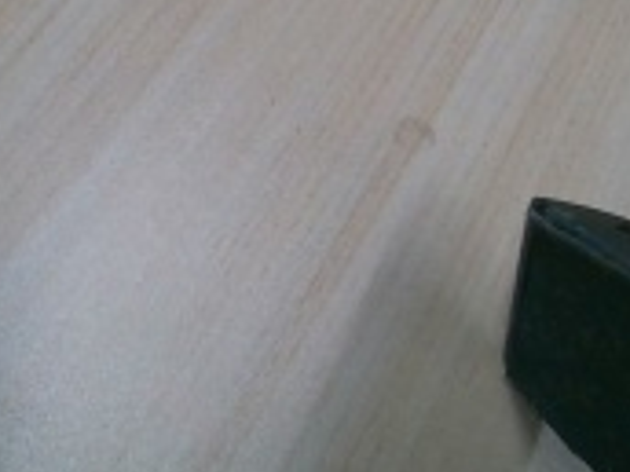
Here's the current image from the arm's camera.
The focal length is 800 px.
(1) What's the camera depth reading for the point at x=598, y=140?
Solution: 13.4 cm
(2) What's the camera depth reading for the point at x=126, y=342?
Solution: 10.4 cm
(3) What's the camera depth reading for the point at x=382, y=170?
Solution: 12.4 cm
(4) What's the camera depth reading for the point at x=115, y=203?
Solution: 11.3 cm
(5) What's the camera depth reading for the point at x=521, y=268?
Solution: 9.4 cm
